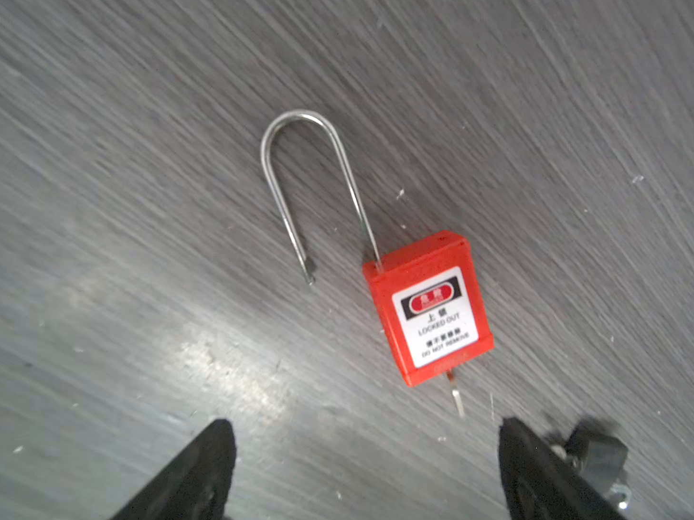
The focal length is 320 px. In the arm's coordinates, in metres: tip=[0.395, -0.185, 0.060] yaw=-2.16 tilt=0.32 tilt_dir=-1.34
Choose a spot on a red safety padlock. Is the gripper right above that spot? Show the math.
Red safety padlock: pixel (422, 280)
Where the gripper would land: (335, 354)
Error right in the image ≈ 0.030 m
Error up in the image ≈ 0.037 m
Image right, in the arm's axes = (cos(yaw), sin(yaw)) = (cos(-2.16), sin(-2.16)) = (-0.556, -0.831)
Image up, in the arm's axes = (-sin(yaw), cos(yaw)) = (0.831, -0.556)
Move = error right × image right + error up × image up = 0.030 × (-0.556, -0.831) + 0.037 × (0.831, -0.556) = (0.014, -0.046) m
Goal = tip + move = (0.395, -0.185) + (0.014, -0.046) = (0.409, -0.231) m
Length of the move = √(0.014² + (-0.046)²) = 0.048 m
Lined up (within 0.02 m)? 0.048 ≥ 0.02, so no
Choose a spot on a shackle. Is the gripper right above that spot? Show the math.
Shackle: pixel (298, 115)
Where the gripper would land: (335, 354)
Error right in the image ≈ -0.012 m
Error up in the image ≈ 0.090 m
Image right, in the arm's axes = (cos(yaw), sin(yaw)) = (cos(-2.16), sin(-2.16)) = (-0.556, -0.831)
Image up, in the arm's axes = (-sin(yaw), cos(yaw)) = (0.831, -0.556)
Move = error right × image right + error up × image up = -0.012 × (-0.556, -0.831) + 0.090 × (0.831, -0.556) = (0.081, -0.040) m
Goal = tip + move = (0.395, -0.185) + (0.081, -0.040) = (0.476, -0.225) m
Length of the move = √(0.081² + (-0.040)²) = 0.090 m
Lined up (within 0.02 m)? 0.090 ≥ 0.02, so no
